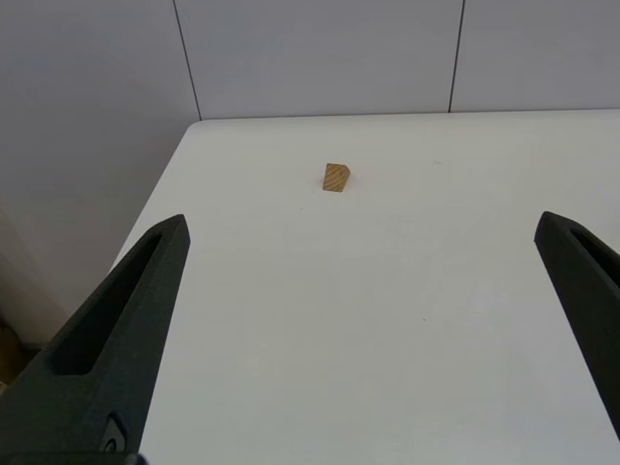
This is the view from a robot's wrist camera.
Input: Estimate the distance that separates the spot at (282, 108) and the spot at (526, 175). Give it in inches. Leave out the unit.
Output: 15.0
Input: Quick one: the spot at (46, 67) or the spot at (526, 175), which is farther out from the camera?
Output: spot at (46, 67)
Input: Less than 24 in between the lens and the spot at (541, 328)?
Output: Yes
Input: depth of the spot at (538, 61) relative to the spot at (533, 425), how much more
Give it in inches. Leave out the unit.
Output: 13.9
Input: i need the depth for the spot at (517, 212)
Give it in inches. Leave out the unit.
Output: 20.5
